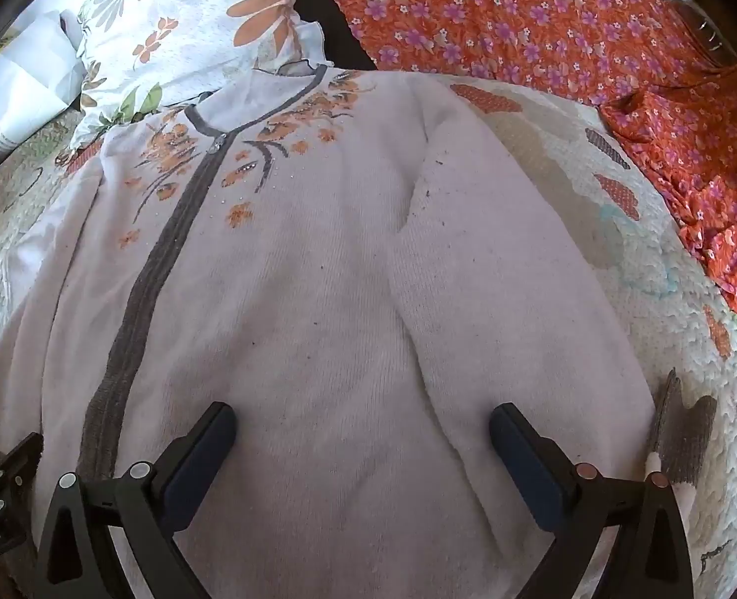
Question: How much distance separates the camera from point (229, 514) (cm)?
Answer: 7.8 cm.

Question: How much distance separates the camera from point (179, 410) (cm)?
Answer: 9.6 cm.

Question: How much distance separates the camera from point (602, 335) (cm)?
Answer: 12.1 cm.

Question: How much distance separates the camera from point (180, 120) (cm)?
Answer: 24.1 cm.

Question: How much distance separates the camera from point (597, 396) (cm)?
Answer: 10.2 cm.

